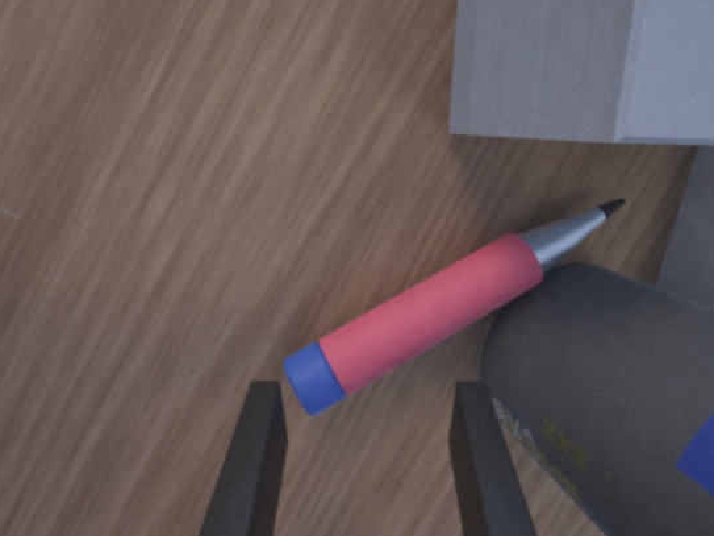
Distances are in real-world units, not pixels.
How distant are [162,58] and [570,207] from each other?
0.425 ft

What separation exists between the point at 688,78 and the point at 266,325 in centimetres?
11.4

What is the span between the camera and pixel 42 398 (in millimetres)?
129

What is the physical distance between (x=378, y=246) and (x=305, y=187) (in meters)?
0.028

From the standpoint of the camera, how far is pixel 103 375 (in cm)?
13.1

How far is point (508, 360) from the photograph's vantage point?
0.143 metres

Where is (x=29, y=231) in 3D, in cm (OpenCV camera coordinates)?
(-7.9, -0.9, 11.6)

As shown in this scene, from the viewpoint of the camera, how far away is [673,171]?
0.538ft

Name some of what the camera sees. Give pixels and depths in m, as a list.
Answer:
- block [625,38]: 0.074 m
- can [651,415]: 0.100 m
- marker [433,310]: 0.134 m

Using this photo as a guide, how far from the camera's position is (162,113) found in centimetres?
11.6

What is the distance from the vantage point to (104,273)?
123 mm

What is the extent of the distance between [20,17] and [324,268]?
9.1cm

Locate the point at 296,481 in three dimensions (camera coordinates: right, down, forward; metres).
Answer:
(-0.019, 0.069, 0.158)

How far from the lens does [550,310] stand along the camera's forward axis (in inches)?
5.44

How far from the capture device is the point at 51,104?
11.0cm

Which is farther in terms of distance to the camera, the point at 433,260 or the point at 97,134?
the point at 433,260
